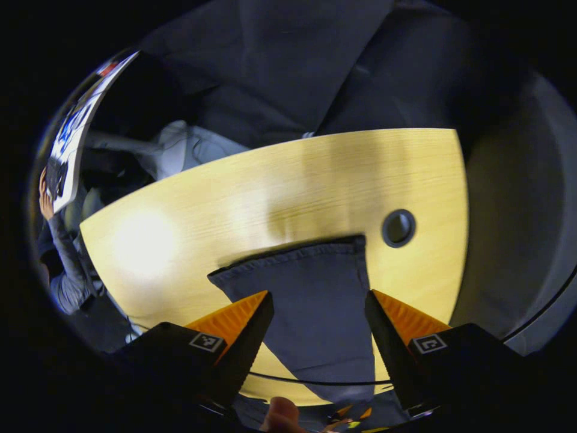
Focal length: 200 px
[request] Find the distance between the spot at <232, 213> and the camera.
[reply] 7.8 in.
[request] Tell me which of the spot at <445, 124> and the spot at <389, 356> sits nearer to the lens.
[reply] The spot at <389, 356>.
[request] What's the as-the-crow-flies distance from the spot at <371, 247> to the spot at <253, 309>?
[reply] 6.5 in.
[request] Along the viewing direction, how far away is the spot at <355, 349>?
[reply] 10.2 in.
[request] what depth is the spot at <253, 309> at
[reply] 4.7 in.
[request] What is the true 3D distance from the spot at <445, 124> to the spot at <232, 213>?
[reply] 13.9 in.
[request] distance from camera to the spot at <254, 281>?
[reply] 8.4 in.
